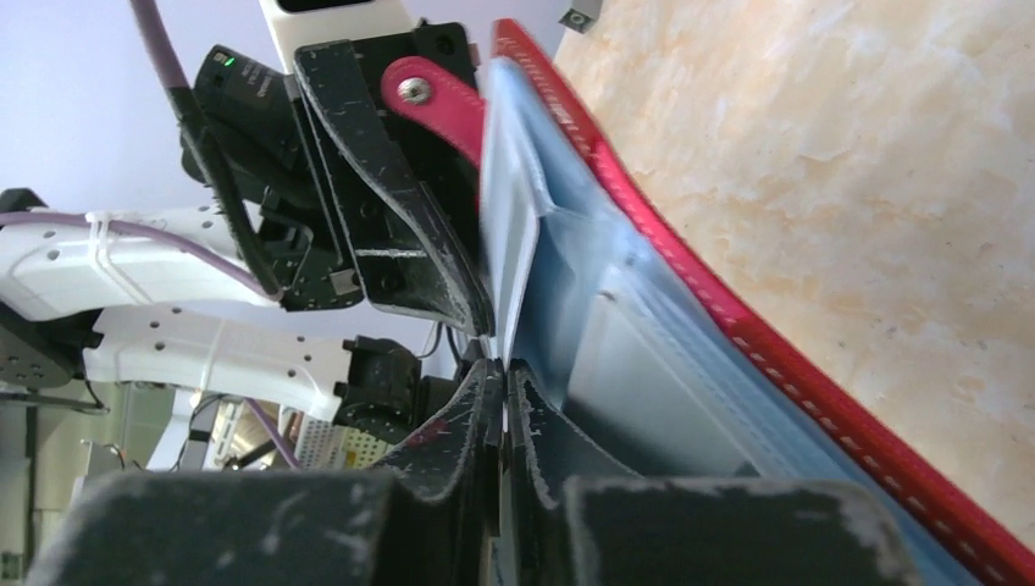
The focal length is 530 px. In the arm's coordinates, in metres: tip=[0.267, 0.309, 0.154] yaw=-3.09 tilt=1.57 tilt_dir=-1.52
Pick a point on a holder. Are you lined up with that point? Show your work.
Holder: at (732, 318)
Spot straight below the gripper: (840, 458)
Gap right in the image ≈ 0.068 m (measured in the arm's xy plane; from this camera angle, the point appears left of the landing spot)
Gap up in the image ≈ -0.025 m (measured in the arm's xy plane; from this camera angle, the point appears above the landing spot)
Image right, in the arm's axes = (cos(yaw), sin(yaw)) = (cos(-3.09), sin(-3.09)) = (-0.999, -0.052)
Image up, in the arm's axes = (-sin(yaw), cos(yaw)) = (0.052, -0.999)
Move = gap right · image right + gap up · image up = 0.068 · (-0.999, -0.052) + (-0.025) · (0.052, -0.999) = (-0.069, 0.021) m
Target = tip + move = (0.267, 0.309) + (-0.069, 0.021) = (0.198, 0.330) m
Distance to move = √((-0.069)² + 0.021²) = 0.072 m
Lined up (within 0.02 m)? 0.072 ≥ 0.02, so no
